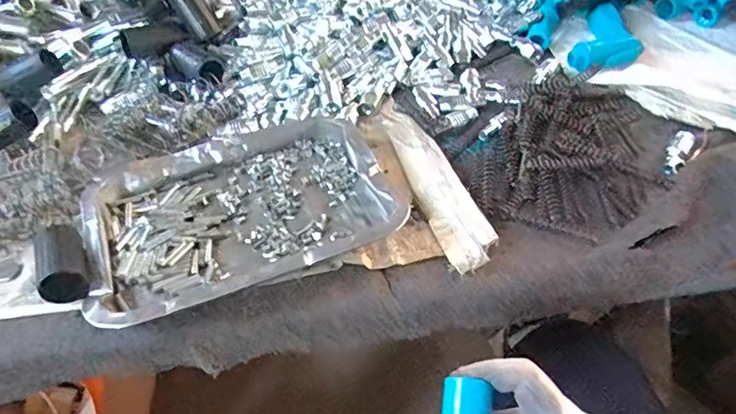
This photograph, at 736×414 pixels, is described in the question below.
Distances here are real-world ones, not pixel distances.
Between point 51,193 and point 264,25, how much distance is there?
12.39 inches

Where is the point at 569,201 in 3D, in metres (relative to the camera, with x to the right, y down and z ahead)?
(0.182, -0.005, 0.473)

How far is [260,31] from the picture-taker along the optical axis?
65.0 cm

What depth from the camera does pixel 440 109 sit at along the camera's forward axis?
57.2 cm

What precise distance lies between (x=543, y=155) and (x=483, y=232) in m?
0.12

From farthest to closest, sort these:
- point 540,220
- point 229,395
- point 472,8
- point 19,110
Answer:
1. point 229,395
2. point 472,8
3. point 19,110
4. point 540,220

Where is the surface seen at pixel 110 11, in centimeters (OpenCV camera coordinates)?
(-33.0, -25.0, 67.1)

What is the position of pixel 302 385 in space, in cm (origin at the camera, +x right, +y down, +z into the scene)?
(-12.5, 34.3, 100.8)

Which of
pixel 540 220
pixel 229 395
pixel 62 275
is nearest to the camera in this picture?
pixel 62 275

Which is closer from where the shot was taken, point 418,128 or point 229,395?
point 418,128

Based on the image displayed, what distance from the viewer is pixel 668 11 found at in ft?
2.55

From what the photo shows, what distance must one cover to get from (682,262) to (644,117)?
0.20m

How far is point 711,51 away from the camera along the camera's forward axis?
0.71m

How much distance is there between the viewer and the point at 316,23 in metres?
0.66

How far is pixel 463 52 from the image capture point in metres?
0.67

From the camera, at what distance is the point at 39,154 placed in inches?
20.92

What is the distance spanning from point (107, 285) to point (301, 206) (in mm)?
169

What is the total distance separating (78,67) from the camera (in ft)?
1.98

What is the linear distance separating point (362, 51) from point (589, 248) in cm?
34.7

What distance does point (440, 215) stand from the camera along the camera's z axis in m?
0.47

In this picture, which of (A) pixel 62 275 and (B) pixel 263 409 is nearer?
(A) pixel 62 275

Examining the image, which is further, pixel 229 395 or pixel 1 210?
pixel 229 395

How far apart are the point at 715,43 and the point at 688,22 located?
0.194 feet
